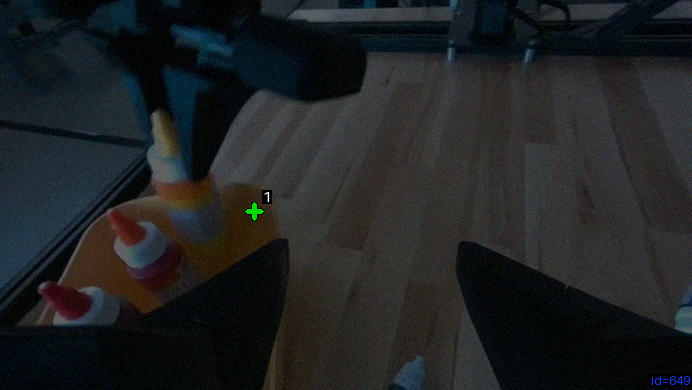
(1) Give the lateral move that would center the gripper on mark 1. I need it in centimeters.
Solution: 8.3 to the left
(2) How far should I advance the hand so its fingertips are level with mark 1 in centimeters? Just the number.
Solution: 15.3
